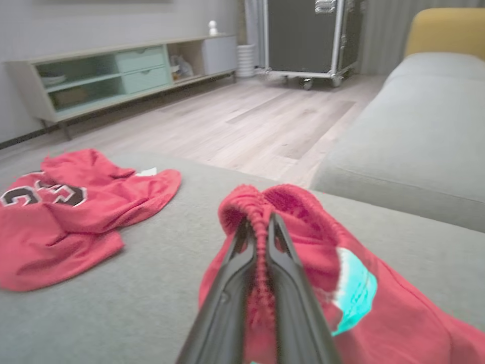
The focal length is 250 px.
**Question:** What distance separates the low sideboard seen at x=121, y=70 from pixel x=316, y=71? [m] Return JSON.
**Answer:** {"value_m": 1.656}

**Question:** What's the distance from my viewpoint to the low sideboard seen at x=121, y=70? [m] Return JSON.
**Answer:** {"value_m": 1.937}

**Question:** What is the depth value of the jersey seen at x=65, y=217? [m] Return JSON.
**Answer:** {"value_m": 0.292}

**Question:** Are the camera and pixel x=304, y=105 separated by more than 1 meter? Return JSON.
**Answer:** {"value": true}

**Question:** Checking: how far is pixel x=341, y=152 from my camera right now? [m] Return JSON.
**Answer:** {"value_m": 0.573}

